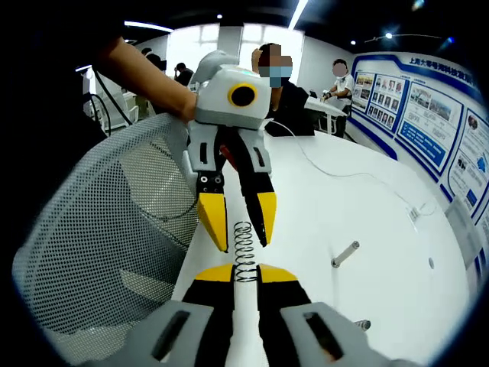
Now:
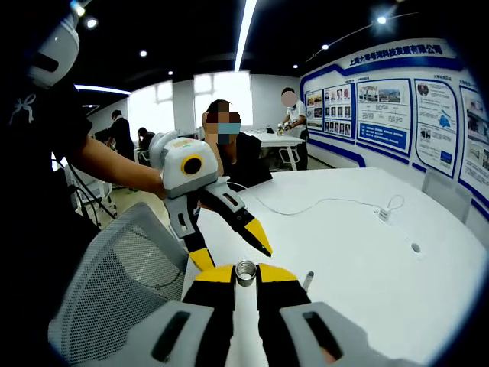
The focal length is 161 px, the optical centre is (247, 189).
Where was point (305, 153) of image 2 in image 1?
[343, 127]
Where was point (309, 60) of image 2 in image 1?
[368, 41]
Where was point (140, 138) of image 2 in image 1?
[177, 73]
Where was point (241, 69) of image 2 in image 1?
[295, 28]
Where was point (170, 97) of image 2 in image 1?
[214, 39]
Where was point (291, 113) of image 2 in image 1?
[339, 84]
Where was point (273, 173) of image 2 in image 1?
[315, 131]
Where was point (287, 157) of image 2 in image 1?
[325, 125]
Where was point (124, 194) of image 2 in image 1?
hidden
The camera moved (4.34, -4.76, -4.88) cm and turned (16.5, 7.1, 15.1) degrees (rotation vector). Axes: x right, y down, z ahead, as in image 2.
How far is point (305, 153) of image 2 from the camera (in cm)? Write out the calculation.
Match in image 1: (343, 127)
Lens distortion: too large to triangulate
Estimated depth ≈ 257.6 cm
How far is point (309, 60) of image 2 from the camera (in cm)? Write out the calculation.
Match in image 1: (368, 41)
Lens distortion: too large to triangulate
Estimated depth ≈ 298.4 cm
